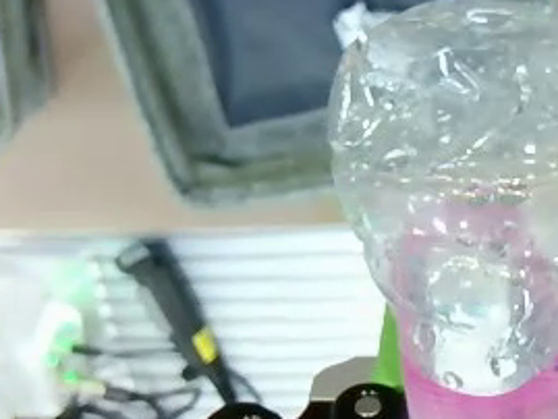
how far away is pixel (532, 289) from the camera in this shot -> About 9.7 centimetres.
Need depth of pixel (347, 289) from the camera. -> About 82.9 centimetres.
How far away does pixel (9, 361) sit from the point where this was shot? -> About 78.6 centimetres.
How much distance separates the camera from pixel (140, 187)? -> About 63.4 centimetres.
